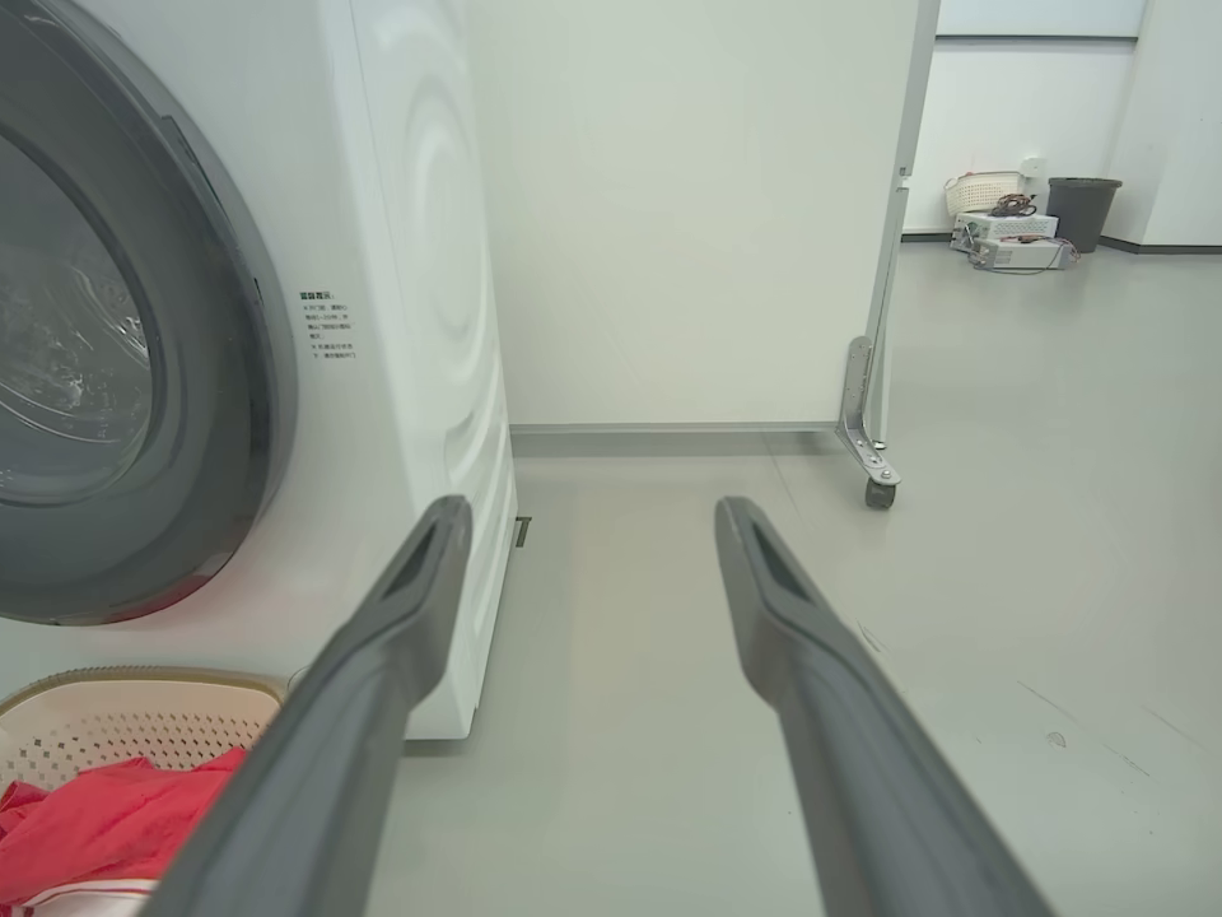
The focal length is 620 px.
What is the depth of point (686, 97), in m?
0.860
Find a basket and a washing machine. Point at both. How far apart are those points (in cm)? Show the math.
Basket: pixel (973, 189), depth: about 292.1 cm
Washing machine: pixel (130, 396), depth: about 49.3 cm
Difference across the image: about 274.7 cm
Depth difference = 292.1 - 49.3 = 242.8 cm
Straight-line distance = sqrt(difference across the image^2 + depth difference^2) = sqrt(274.7^2 + 242.8^2) = 366.6 cm
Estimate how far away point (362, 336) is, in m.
0.421
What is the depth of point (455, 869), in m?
0.547
